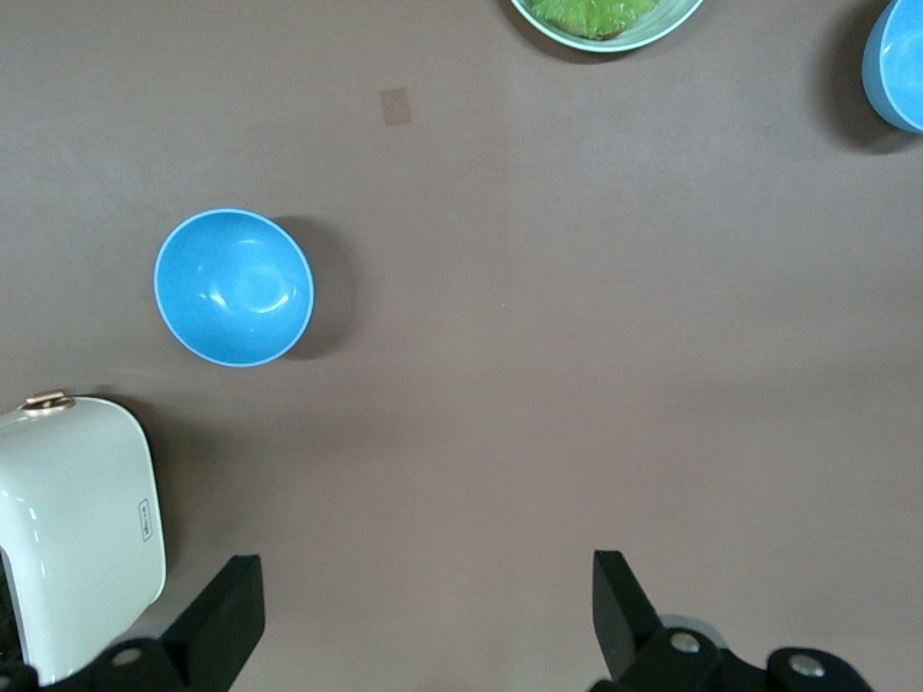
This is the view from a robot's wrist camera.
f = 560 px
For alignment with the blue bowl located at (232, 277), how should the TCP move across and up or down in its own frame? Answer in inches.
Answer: left: 8.1; up: 3.9
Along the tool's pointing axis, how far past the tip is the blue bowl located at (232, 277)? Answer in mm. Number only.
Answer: 361
